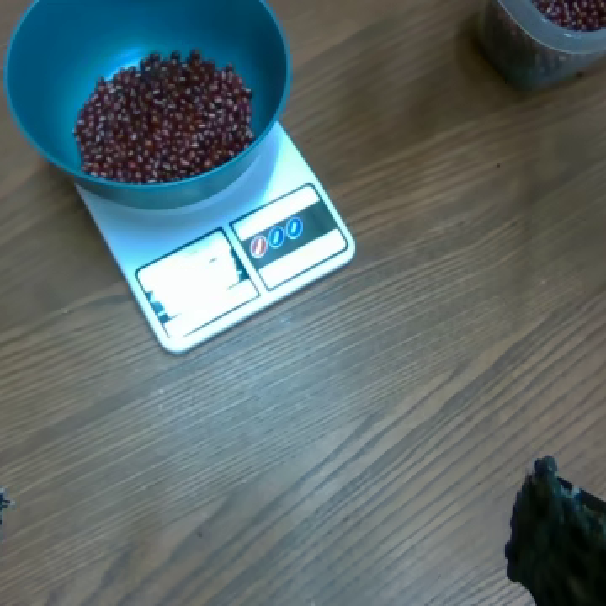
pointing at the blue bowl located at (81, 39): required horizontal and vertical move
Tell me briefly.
Just 12.3 centimeters left and 7.1 centimeters up.
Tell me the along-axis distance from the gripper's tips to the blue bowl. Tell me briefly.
It's 33.3 centimeters.
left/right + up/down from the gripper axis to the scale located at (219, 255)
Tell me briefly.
It's 3.1 centimeters left and 6.3 centimeters down.
